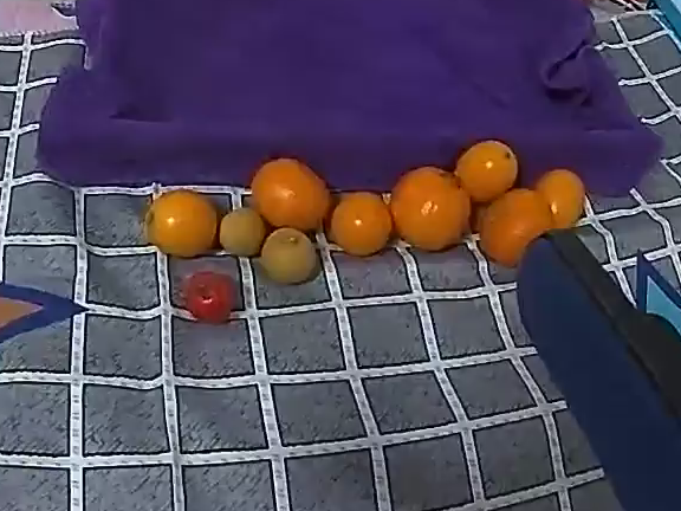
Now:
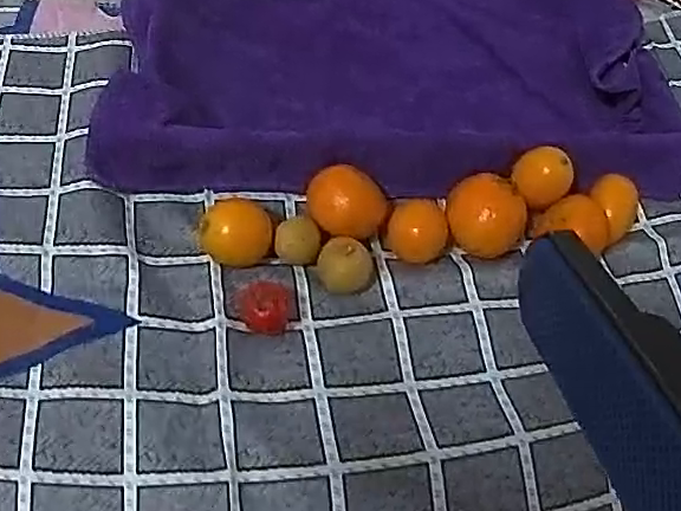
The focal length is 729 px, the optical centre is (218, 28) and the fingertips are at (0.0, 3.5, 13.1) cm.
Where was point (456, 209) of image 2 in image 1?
[400, 203]
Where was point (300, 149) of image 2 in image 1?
[250, 145]
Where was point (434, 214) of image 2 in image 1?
[377, 207]
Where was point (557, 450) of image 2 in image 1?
[501, 438]
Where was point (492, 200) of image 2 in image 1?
[435, 193]
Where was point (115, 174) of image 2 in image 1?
[66, 167]
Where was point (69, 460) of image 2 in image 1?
[17, 442]
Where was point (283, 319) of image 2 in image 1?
[228, 308]
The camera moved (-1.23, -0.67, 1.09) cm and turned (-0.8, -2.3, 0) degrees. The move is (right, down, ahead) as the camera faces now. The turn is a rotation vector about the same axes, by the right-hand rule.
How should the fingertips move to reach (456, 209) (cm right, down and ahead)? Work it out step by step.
Same point in image 1: (400, 203)
Lens distortion: too large to triangulate
Depth by eye ≈ 34.7 cm
Right of the camera ≈ 12.1 cm
Down from the camera ≈ 9.2 cm
Offset = (right, down, depth) - fingertips = (12.1, 9.2, 34.7) - (0.0, 3.5, 13.1) = (12.1, 5.7, 21.6) cm
Between the fingers? no
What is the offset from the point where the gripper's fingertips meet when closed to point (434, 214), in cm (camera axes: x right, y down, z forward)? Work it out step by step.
Same point in image 1: (377, 207)
Lens distortion: too large to triangulate
Depth by eye ≈ 34.4 cm
Right of the camera ≈ 10.8 cm
Down from the camera ≈ 9.3 cm
Offset = (right, down, depth) - fingertips = (10.8, 9.3, 34.4) - (0.0, 3.5, 13.1) = (10.8, 5.8, 21.3) cm
Between the fingers? no
